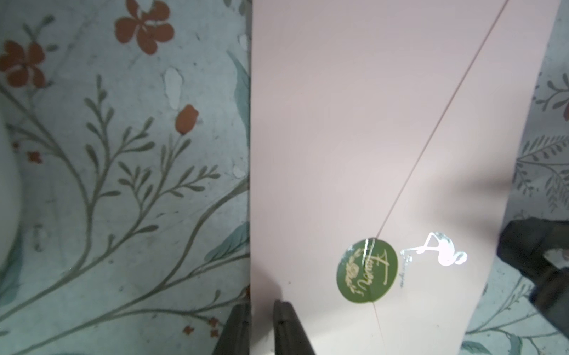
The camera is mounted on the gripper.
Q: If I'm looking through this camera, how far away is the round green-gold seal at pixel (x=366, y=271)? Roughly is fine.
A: 4 in.
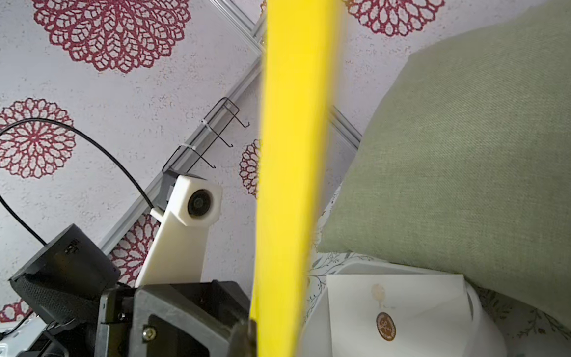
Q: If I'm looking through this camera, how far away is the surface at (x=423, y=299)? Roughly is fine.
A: 15 in.
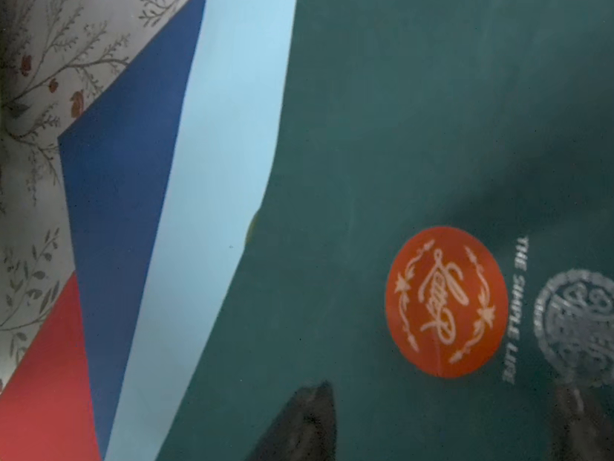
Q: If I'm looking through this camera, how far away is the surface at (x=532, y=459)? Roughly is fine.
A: 4 in.
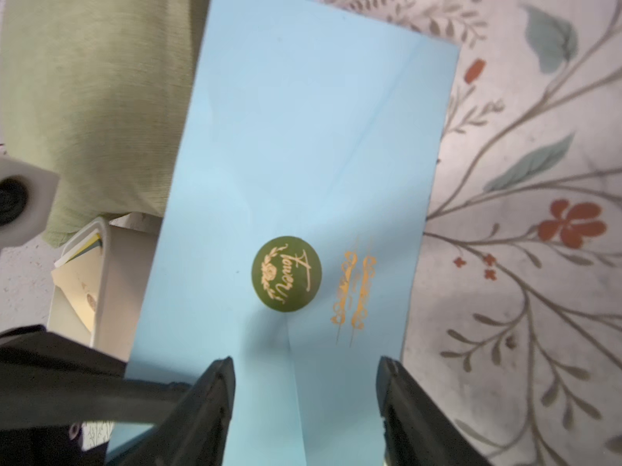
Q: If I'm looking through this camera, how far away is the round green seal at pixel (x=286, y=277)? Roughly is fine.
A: 4 in.
